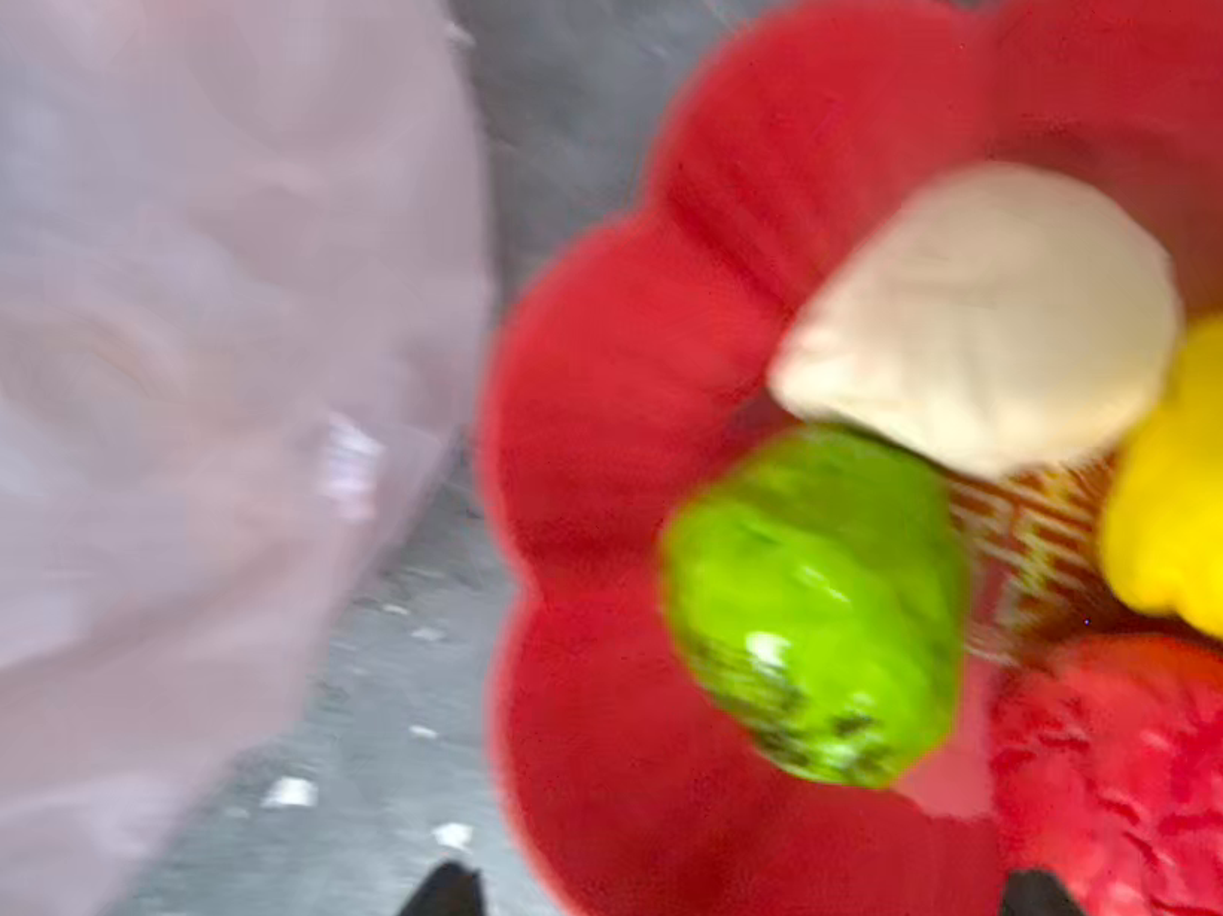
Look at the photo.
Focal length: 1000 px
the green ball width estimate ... 63 mm
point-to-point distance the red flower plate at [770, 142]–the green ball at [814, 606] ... 108 mm
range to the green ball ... 199 mm
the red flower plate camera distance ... 250 mm
